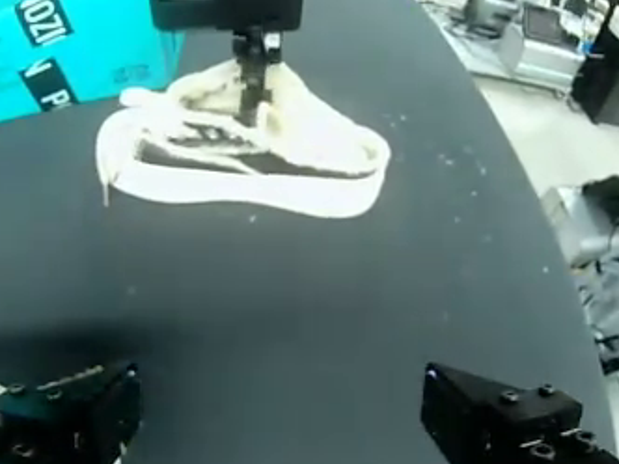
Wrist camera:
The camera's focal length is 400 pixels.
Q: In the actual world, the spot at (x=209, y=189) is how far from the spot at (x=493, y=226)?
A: Around 268 millimetres.
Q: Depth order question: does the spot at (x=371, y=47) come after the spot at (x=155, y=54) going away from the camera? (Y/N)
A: Y.
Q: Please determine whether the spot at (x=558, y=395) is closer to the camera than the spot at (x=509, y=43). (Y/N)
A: Y.
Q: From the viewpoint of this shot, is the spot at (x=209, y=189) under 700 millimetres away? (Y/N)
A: Y.
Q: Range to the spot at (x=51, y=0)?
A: Around 296 millimetres.
